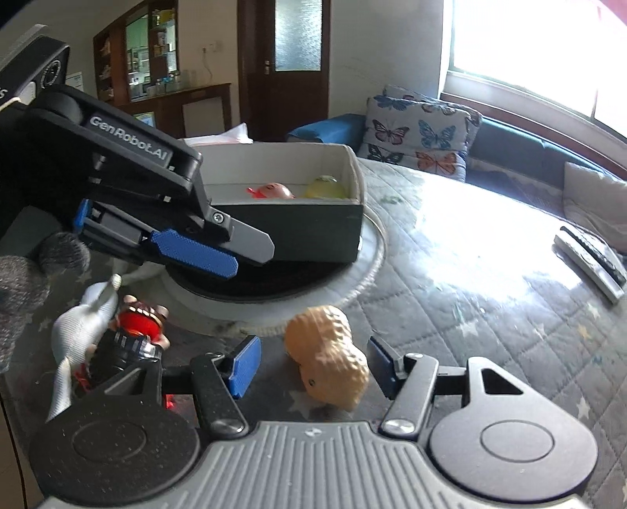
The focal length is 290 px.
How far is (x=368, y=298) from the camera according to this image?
0.26 m

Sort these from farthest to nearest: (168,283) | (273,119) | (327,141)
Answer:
(273,119), (327,141), (168,283)

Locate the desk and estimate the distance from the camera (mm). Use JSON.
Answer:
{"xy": [470, 313], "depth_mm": 247}

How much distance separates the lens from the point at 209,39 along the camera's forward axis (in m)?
1.80

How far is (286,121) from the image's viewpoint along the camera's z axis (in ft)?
7.23

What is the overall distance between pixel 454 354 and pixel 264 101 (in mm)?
2542

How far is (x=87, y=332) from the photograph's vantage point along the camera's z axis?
0.16 metres

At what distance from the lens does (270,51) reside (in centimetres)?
193.7

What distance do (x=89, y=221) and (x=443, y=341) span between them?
27.9 centimetres

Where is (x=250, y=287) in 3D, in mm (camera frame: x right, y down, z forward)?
(-64, 22, 278)

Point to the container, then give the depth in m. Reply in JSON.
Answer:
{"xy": [313, 230], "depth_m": 0.286}

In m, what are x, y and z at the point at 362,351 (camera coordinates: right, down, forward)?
(0.036, 0.067, 0.216)

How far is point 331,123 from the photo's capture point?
1424mm

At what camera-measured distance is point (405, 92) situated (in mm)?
1436

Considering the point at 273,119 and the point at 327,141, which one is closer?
the point at 327,141

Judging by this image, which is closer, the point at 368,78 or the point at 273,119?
the point at 368,78

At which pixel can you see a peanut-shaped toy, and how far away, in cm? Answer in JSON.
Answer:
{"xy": [327, 358], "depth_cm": 17.4}

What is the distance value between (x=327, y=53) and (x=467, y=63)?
1.18m

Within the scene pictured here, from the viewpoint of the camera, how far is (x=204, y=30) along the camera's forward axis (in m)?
1.75

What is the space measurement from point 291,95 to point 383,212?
2137mm
